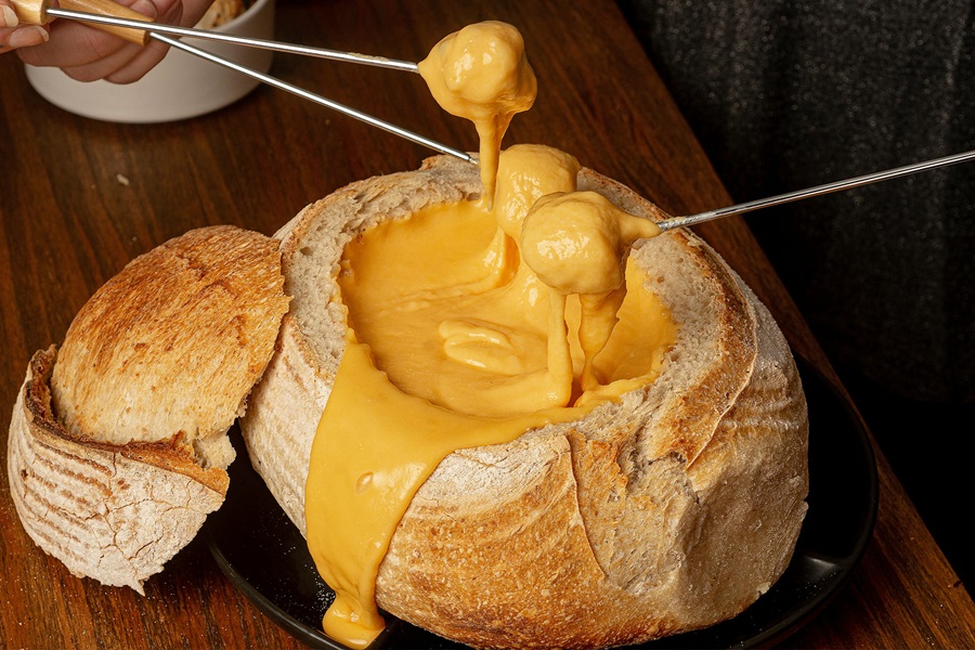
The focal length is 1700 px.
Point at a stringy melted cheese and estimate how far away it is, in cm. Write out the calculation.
Pixel: (481, 83)
Opposite edges: (472, 25), (490, 205)
Span in pixels = √((490 − 472)² + (205 − 25)²) = 181 px
Real span ≈ 7.0 cm
Depth = focal length × real span / span in pixels = 1700 × 7.0 / 181 = 65.7 cm
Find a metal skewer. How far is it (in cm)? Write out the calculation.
Pixel: (234, 39)
Opposite edges: (46, 10), (413, 68)
Span in pixels = √((413 − 46)² + (68 − 10)²) = 372 px
Real span ≈ 15.3 cm
Depth = focal length × real span / span in pixels = 1700 × 15.3 / 372 = 69.9 cm
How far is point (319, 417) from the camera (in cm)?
67.0
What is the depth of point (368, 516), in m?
0.65
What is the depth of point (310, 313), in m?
0.70
